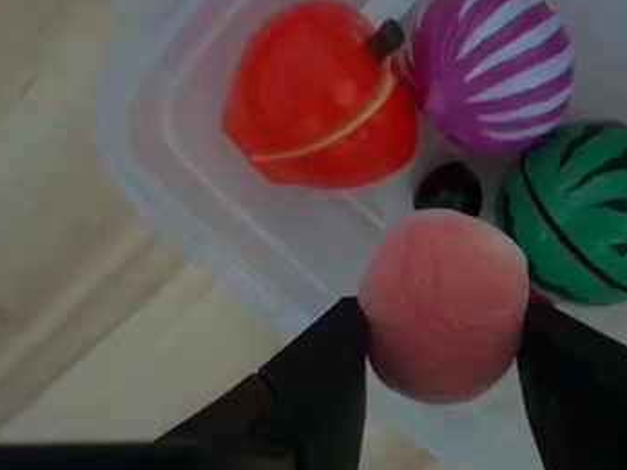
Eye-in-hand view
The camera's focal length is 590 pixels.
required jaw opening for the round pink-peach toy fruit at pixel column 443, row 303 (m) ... 0.03
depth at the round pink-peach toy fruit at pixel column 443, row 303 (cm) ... 10
